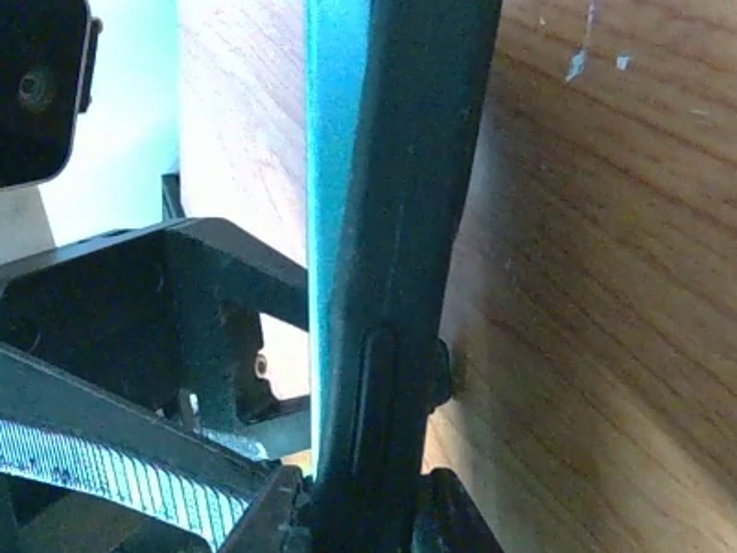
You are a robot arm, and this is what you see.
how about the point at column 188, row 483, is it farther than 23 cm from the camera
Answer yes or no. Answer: No
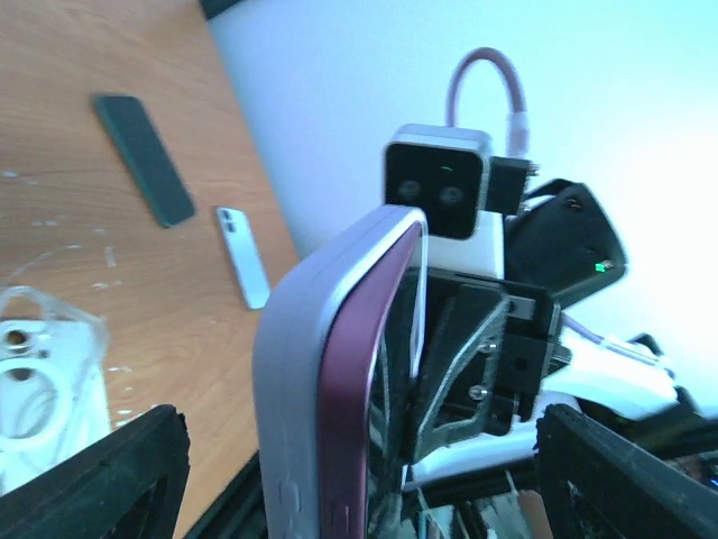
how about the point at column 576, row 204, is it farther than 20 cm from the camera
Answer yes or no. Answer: Yes
